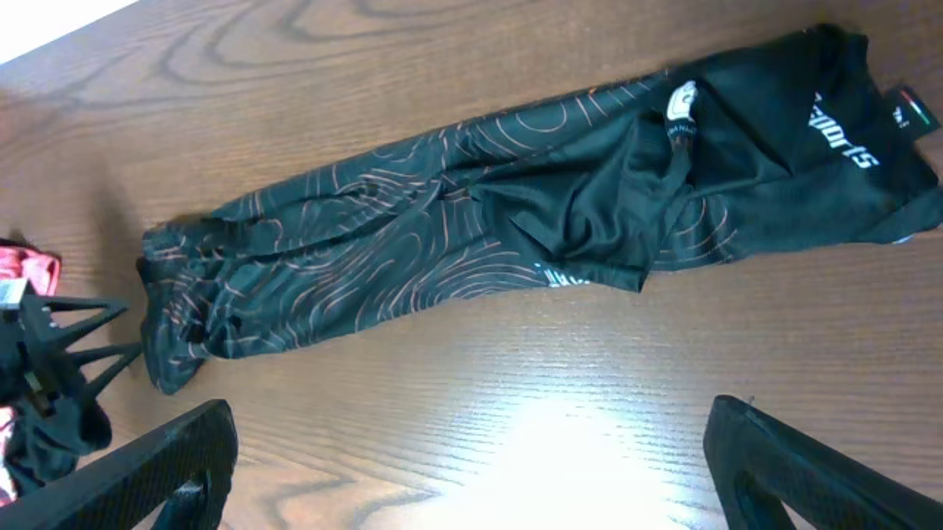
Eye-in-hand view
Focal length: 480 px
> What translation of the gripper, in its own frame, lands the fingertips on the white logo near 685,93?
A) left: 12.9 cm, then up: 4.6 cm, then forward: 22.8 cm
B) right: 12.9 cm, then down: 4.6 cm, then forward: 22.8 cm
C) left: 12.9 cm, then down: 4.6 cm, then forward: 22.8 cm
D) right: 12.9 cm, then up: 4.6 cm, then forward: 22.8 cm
D
